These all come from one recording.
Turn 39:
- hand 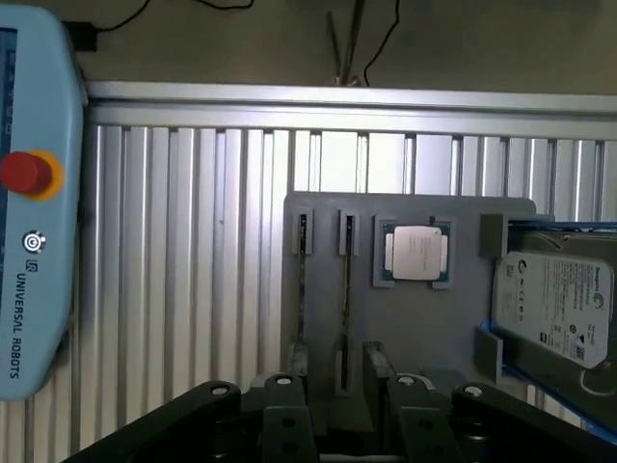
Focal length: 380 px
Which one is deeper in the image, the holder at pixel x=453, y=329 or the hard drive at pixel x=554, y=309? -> holder
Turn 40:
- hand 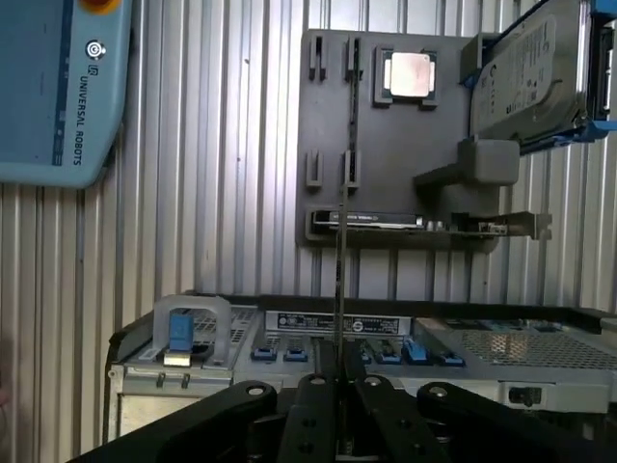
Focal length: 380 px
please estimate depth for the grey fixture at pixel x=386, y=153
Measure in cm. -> 38.0
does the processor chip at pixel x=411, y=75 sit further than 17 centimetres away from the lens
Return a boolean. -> true
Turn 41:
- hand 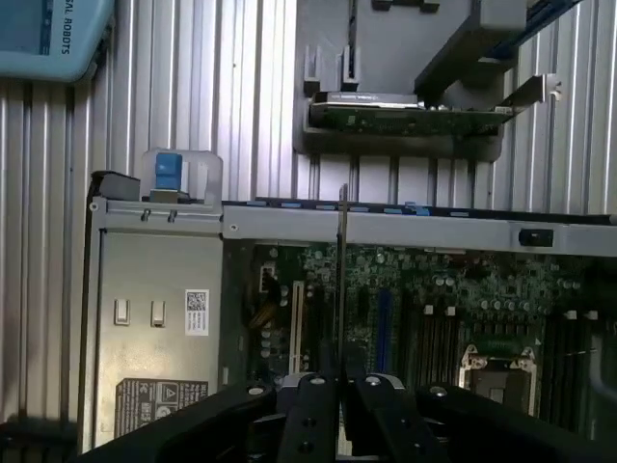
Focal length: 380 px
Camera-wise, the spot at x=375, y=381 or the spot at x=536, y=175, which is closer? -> spot at x=375, y=381
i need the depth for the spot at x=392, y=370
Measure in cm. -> 36.0
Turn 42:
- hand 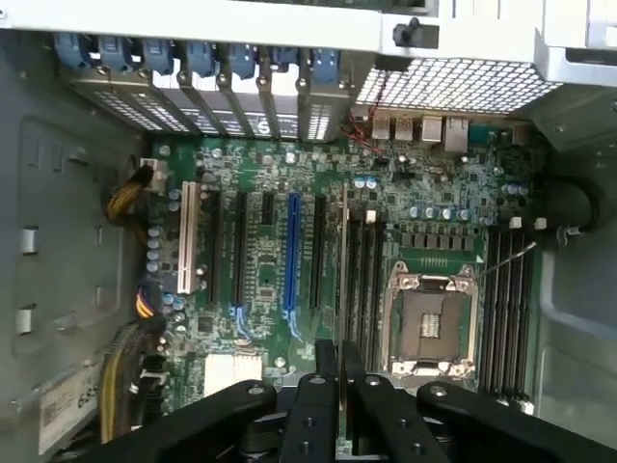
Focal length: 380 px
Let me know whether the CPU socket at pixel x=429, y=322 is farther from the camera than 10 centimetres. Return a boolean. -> true
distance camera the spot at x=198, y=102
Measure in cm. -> 21.9
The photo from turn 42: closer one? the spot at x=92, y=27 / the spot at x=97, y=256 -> spot at x=92, y=27
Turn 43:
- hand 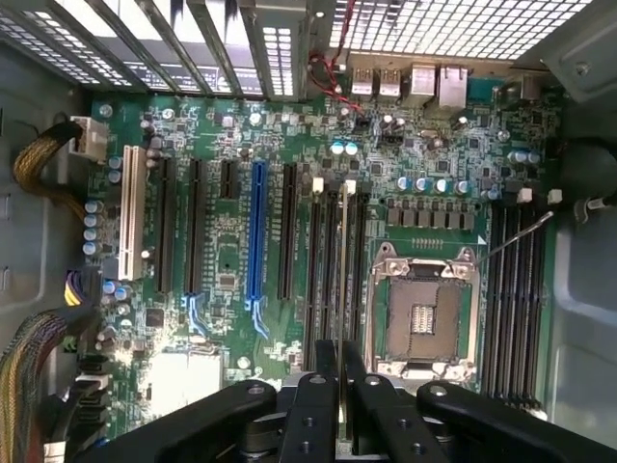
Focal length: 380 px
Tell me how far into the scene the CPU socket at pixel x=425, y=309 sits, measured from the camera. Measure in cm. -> 26.0
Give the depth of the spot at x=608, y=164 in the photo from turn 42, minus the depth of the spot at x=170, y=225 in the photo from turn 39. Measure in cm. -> -7.4
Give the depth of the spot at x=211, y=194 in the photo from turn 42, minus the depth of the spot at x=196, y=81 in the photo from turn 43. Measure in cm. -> 6.5
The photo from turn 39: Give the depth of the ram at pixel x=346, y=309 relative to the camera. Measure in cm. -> 30.9
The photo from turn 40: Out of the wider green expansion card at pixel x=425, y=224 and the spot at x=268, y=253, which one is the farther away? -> spot at x=268, y=253
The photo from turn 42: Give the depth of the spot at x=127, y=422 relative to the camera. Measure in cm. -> 23.5
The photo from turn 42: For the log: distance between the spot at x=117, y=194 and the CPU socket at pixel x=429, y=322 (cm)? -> 25.0
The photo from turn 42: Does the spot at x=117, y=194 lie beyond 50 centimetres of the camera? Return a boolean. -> false
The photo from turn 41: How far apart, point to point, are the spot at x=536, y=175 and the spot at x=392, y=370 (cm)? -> 24.5
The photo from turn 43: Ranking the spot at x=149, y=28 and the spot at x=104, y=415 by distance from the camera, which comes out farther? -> spot at x=104, y=415
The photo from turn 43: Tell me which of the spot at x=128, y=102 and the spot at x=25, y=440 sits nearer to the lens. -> spot at x=25, y=440
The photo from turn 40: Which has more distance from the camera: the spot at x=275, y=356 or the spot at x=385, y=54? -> spot at x=385, y=54
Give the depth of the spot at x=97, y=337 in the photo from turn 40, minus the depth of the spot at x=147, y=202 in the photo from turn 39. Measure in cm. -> 5.9
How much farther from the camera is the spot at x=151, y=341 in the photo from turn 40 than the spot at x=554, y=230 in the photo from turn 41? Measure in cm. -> 4.3
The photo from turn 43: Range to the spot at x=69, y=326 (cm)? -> 18.8
